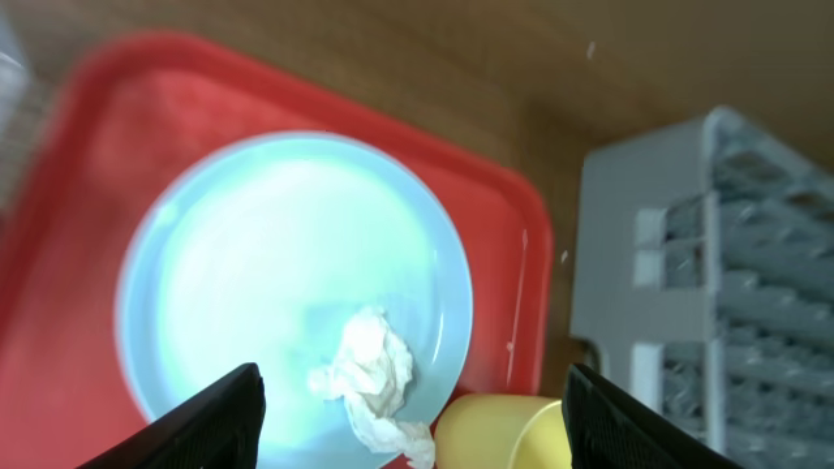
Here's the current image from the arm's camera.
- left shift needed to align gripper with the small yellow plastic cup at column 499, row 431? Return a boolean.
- false
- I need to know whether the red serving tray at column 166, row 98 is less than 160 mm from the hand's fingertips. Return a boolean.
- false
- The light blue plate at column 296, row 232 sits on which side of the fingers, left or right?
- left
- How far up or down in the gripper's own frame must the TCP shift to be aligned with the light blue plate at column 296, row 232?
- down: 3.2 cm
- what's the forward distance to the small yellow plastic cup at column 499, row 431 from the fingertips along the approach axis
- ~7.1 cm
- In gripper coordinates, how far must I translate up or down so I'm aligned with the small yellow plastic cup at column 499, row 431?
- down: 10.3 cm
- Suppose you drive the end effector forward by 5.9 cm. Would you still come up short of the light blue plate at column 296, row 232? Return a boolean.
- true
